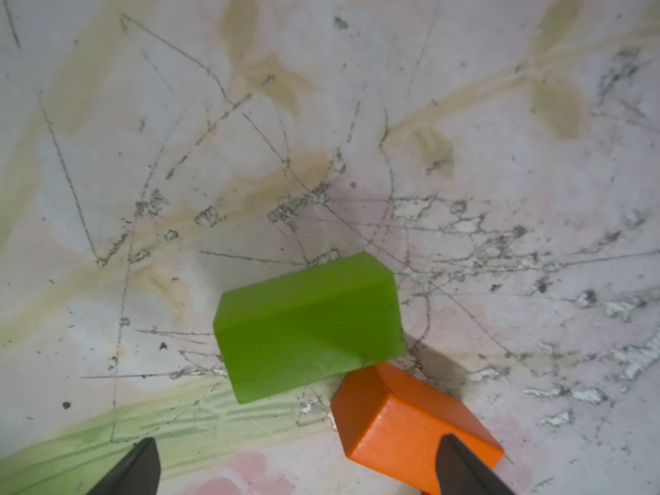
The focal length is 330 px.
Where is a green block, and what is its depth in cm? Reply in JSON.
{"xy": [313, 324], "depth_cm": 10.8}
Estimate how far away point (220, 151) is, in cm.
11.7
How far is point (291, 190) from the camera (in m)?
0.123
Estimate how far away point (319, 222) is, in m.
0.128
